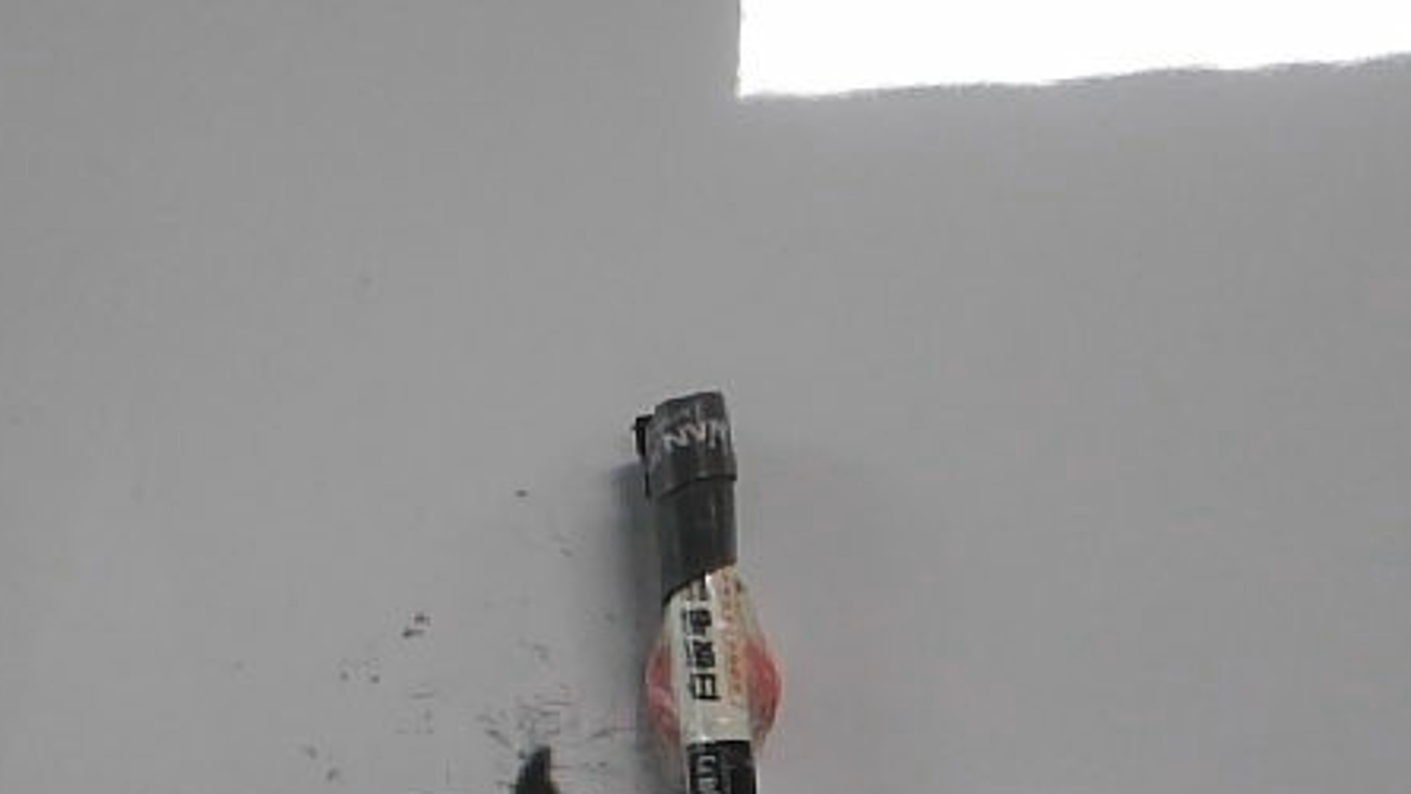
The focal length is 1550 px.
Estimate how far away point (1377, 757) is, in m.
0.351
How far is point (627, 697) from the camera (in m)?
0.361
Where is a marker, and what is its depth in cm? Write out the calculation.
Position in the image: (710, 678)
Edges: (651, 713), (779, 688)
Size in the image = sqrt((779 - 651)^2 + (713 - 688)^2) = 130 px
Real size ≈ 2.9 cm
Depth = focal length * real size / size in the image = 1550 * 2.9 / 130 = 34.6 cm
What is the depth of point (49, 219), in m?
0.394
